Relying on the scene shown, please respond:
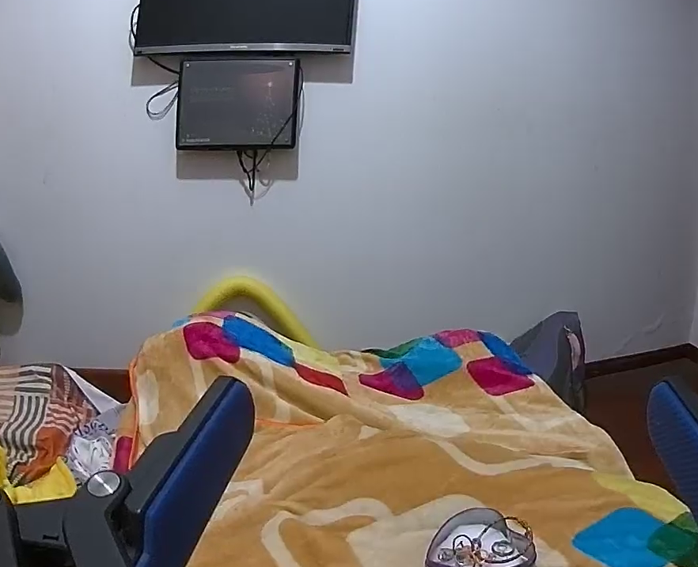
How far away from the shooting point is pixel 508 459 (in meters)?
0.563

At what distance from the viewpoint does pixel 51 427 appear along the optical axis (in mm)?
874

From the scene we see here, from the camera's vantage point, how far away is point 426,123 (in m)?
1.583

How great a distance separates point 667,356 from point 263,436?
6.896ft

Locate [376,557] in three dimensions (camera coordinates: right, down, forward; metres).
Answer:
(0.014, 0.266, 0.419)

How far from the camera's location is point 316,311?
67.26 inches

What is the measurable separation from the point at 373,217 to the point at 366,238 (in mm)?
78

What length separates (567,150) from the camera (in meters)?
1.666

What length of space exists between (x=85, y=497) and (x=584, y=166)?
1.941 m

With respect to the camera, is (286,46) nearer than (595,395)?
Yes

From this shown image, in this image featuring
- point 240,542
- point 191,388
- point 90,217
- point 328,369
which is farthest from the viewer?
point 90,217

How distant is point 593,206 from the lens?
1.740 meters

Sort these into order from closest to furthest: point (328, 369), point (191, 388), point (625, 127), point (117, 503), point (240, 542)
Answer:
point (117, 503)
point (240, 542)
point (191, 388)
point (328, 369)
point (625, 127)

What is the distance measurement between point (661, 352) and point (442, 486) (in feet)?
6.621

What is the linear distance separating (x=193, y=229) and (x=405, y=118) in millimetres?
808

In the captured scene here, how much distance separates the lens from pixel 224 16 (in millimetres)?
1345

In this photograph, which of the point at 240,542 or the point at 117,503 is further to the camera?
the point at 240,542

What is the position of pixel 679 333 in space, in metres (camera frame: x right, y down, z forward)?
(1.602, 0.280, 1.991)

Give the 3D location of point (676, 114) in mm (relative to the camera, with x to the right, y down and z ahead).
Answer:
(1404, -738, 1680)

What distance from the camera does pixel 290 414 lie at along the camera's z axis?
742 millimetres

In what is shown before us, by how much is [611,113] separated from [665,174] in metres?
0.409

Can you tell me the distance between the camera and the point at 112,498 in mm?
79

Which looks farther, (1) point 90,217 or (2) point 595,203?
(2) point 595,203
